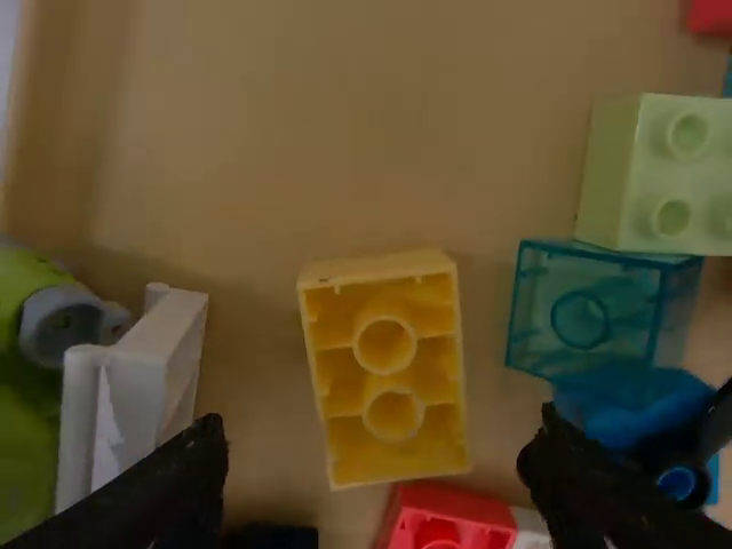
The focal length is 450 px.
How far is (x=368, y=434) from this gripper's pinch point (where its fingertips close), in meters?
0.008

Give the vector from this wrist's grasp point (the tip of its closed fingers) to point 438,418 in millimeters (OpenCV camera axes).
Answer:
(14, -2, 8)

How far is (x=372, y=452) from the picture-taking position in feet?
0.334

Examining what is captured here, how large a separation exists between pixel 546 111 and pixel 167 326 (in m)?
0.098

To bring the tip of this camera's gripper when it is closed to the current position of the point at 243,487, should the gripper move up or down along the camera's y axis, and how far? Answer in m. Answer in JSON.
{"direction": "down", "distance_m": 0.025}

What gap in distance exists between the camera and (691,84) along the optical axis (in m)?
0.106

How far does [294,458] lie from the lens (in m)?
0.125

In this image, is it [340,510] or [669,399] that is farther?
[340,510]

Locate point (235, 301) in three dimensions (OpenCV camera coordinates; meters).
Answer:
(-0.036, 0.006, 0.114)

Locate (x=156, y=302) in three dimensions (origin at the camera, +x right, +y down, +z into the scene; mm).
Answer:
(-53, 6, 107)

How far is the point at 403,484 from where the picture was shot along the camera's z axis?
12.5cm

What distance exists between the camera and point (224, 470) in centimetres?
9.3

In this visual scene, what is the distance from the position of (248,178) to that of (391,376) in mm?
57

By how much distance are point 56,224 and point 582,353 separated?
0.130m

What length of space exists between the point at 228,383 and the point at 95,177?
0.198 feet

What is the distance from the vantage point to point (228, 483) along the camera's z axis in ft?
0.412

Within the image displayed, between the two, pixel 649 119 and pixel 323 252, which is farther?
pixel 323 252

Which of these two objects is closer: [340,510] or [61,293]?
[61,293]

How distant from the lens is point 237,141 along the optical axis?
10.5 cm

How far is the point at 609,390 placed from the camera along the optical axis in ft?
0.340

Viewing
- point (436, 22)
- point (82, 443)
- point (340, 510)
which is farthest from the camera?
point (340, 510)

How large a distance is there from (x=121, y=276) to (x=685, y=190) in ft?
0.429

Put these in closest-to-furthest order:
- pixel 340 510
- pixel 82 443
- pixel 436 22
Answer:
pixel 82 443 → pixel 436 22 → pixel 340 510

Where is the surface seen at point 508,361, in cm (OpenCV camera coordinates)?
(3.4, 2.2, 11.6)

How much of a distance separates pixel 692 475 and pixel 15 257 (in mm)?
154

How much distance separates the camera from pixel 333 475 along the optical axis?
10.0 centimetres

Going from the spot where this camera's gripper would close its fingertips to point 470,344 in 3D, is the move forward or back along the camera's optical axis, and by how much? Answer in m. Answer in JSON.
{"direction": "forward", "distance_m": 0.025}
